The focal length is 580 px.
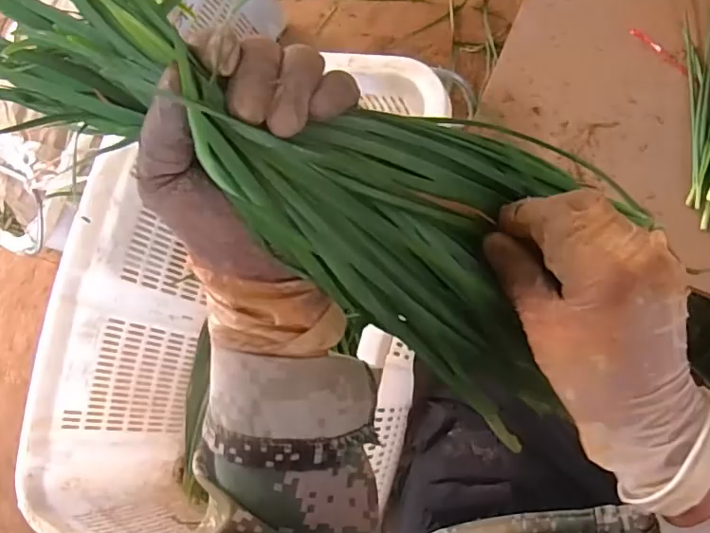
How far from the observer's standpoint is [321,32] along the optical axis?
1098mm

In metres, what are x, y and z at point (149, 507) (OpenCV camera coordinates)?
(-0.338, 0.382, 0.842)

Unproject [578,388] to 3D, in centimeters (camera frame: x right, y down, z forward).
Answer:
(9.5, 5.1, 23.2)

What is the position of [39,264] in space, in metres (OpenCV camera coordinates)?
(-0.770, -0.018, 1.272)

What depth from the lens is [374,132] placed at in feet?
0.814

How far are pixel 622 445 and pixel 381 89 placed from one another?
1.671ft

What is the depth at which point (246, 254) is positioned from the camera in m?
0.262

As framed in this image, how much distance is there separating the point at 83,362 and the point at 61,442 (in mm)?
121

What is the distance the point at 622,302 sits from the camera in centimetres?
21.3

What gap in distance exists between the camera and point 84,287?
74.6 centimetres

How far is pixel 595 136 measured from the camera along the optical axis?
554mm

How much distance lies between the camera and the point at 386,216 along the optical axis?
0.852 ft

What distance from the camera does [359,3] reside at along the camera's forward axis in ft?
3.593

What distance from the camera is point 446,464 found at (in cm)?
48.1
